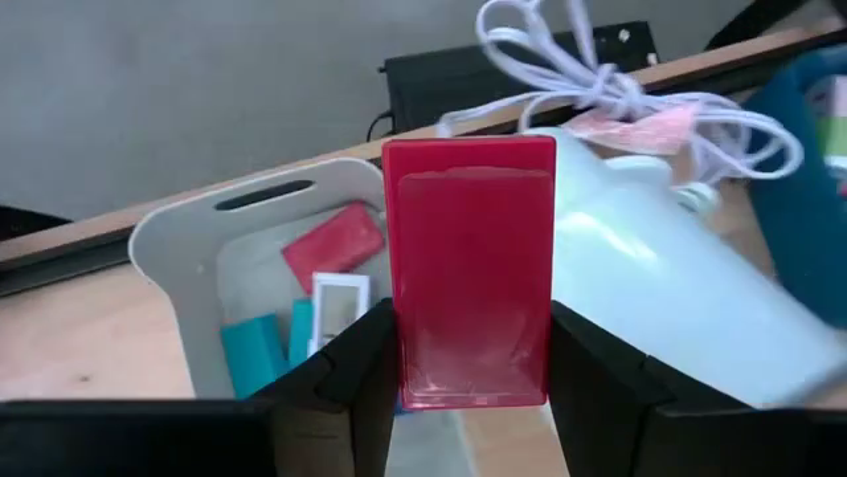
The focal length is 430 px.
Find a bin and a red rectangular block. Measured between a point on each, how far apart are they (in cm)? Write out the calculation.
Bin: pixel (199, 265), depth ≈ 26.8 cm
Red rectangular block: pixel (471, 227), depth ≈ 8.6 cm
Offset across the image ≈ 15.3 cm
Depth offset = 26.8 − 8.6 = 18.2 cm
Straight-line distance = √(offset across the image² + depth offset²) = √(15.3² + 18.2²) = 23.8 cm
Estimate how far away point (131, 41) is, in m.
1.191
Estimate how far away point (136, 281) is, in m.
0.292
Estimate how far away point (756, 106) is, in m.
0.292
